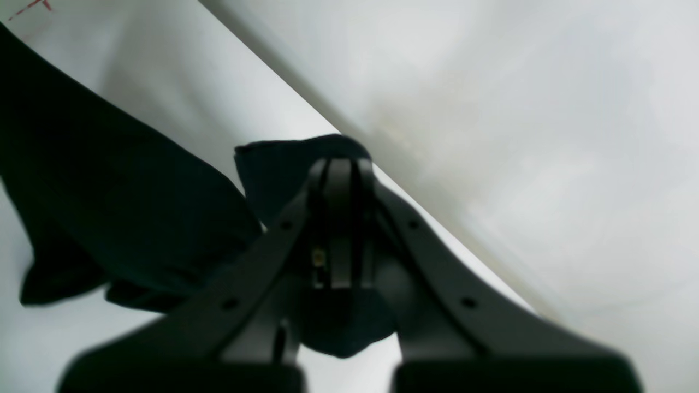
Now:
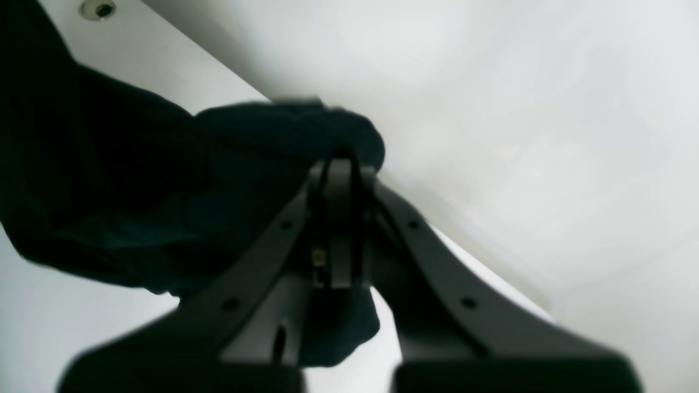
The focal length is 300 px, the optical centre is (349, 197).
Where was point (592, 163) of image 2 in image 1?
[632, 189]
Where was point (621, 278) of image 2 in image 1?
[647, 309]
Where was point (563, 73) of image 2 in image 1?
[615, 93]
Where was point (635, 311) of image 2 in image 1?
[657, 344]
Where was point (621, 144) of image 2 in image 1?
[667, 173]
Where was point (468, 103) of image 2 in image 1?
[507, 116]
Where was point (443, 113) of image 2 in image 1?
[478, 123]
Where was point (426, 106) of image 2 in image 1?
[461, 114]
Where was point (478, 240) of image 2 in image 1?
[498, 255]
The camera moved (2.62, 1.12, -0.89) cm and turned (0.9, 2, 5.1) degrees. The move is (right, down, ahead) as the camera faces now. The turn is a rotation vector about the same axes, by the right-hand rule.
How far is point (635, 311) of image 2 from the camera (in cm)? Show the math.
Match in image 1: (657, 344)
Lens distortion: too large to triangulate
Estimated depth ≈ 62.3 cm
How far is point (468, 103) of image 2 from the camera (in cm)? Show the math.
Match in image 1: (507, 116)
Lens distortion: small
Corrected for the turn = (507, 116) rotated by (-0.9, -2, -5.1) degrees = (486, 109)
Parallax in x = 486 − 468 = 18 px
Pixels from centre = 486 − 349 = 137 px
Depth = (focal length × move right − pixels from centre × move ahead) ÷ parallax = (300 × 2.62 − 137 × (-0.89)) ÷ 18 = (786 − (-121.93)) ÷ 18 = 907.93 ÷ 18 = 50.4 cm
